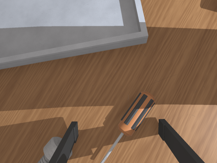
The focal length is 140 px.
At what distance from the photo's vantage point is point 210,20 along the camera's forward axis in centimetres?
19.5

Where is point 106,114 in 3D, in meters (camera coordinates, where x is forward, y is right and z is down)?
(0.185, -0.003, 0.043)

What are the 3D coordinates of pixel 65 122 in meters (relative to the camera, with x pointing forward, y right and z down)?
(0.190, -0.057, 0.055)

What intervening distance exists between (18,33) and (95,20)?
0.13 metres

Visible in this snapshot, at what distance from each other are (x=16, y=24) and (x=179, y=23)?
0.25 meters

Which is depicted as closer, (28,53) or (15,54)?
(28,53)

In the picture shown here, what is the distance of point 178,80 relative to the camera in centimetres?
18.3

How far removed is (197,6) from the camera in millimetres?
202

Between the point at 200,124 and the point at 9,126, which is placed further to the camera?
the point at 9,126

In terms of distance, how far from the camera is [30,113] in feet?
0.65

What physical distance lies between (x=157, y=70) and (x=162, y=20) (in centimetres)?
7.5

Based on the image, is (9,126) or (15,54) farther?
(15,54)

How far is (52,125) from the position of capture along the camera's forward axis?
19.1cm

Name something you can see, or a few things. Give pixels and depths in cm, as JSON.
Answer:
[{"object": "screwdriver", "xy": [133, 117], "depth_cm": 16.1}]

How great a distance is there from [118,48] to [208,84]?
124mm

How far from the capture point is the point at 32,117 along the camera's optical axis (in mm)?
197

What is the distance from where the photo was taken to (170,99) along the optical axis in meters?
0.18

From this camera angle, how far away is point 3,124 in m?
0.20
